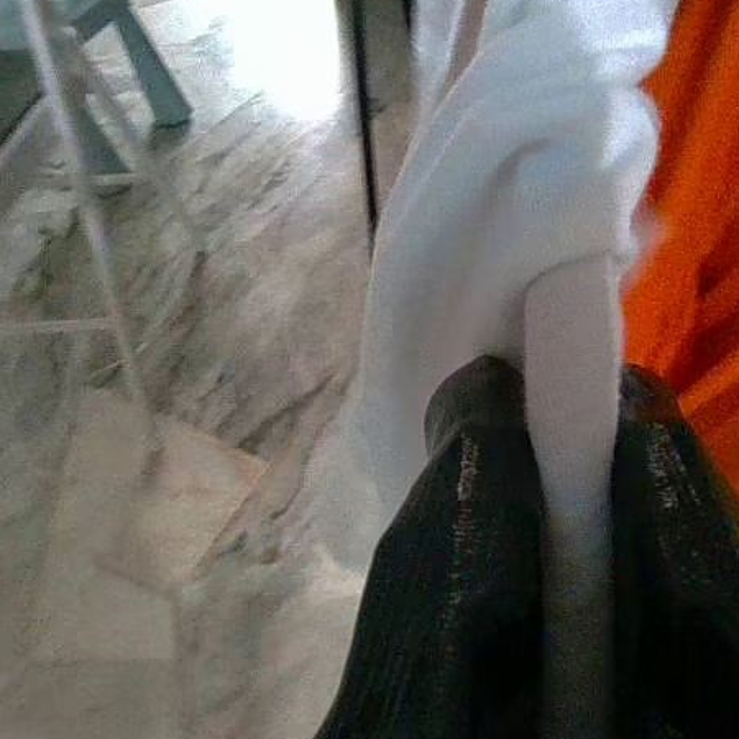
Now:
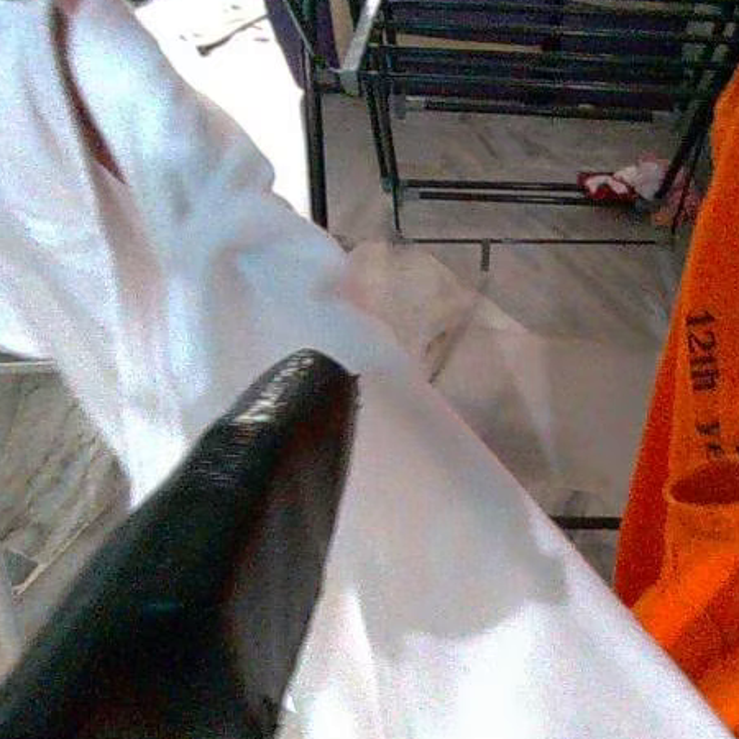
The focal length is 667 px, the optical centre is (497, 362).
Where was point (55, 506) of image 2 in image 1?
[153, 302]
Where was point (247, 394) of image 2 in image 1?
on the gripper
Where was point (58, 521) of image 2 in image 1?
[152, 315]
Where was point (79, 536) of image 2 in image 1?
[170, 326]
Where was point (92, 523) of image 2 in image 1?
[179, 317]
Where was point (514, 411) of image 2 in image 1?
hidden
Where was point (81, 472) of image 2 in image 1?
[167, 281]
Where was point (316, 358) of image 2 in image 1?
on the gripper
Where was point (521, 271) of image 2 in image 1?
hidden
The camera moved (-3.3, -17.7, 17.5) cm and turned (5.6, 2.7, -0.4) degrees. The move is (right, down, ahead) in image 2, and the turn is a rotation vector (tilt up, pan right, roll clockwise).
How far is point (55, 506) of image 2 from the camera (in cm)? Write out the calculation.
Match in image 1: (153, 302)
Lens distortion: small
With the camera's turn undone = (153, 302) rotated by (-5.6, -2.7, 0.4) degrees = (114, 364)
Parallax in y = 364 - 506 = -142 px
Pixels from centre = 364 - 362 = 2 px
Depth = (focal length * move down - pixels from centre * move ahead) / parallax = (667 * (-17.7) - 2 * 17.5) / (-142) = (-11805.9 - 35) / (-142) = -11840.9 / (-142) = 83.4 cm
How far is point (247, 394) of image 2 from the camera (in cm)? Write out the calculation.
Match in image 1: it moves with the camera, so can't triangulate
Depth: about 8.3 cm
